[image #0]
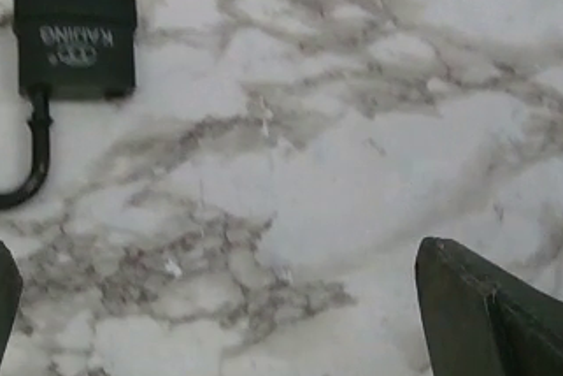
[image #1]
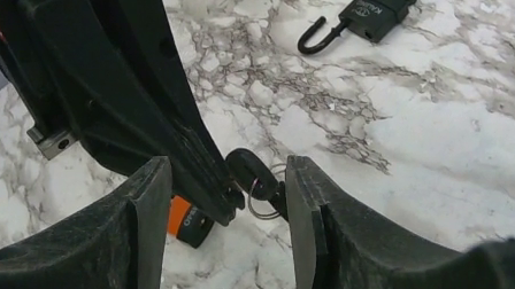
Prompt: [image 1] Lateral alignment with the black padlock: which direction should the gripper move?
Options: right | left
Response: right

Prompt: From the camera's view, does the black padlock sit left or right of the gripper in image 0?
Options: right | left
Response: left

